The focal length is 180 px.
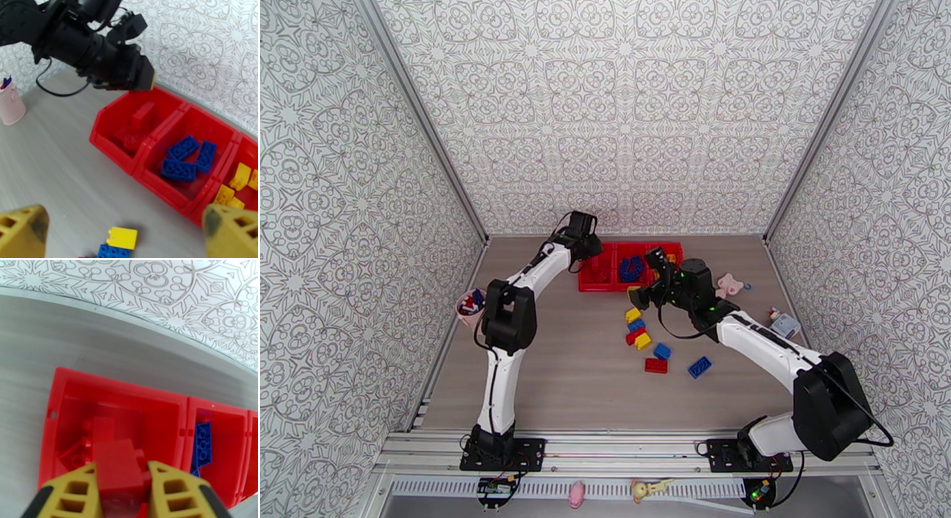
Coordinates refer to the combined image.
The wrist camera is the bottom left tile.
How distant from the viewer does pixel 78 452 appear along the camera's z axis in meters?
0.17

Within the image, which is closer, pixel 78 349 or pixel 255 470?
pixel 78 349

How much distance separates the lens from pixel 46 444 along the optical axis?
0.359ft

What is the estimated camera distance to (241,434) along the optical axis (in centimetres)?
19.6

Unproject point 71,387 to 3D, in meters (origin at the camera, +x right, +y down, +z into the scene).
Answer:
(-0.046, -0.001, 0.137)

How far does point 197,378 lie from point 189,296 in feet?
0.44

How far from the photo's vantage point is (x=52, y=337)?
203 mm

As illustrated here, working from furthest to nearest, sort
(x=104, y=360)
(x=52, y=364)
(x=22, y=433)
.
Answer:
(x=104, y=360), (x=52, y=364), (x=22, y=433)

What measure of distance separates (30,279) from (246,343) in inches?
15.89

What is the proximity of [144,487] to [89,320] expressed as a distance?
21.8 cm

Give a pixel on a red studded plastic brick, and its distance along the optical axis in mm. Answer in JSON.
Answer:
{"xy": [116, 458], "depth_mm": 77}

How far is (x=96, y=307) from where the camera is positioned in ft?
0.82

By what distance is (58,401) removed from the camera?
4.64 inches

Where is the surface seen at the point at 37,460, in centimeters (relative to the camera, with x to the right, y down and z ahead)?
(-10.3, 8.3, 17.0)

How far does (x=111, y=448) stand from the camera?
0.274ft

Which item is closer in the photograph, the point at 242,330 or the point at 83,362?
the point at 83,362

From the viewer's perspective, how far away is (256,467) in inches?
9.50

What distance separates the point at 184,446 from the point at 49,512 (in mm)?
134
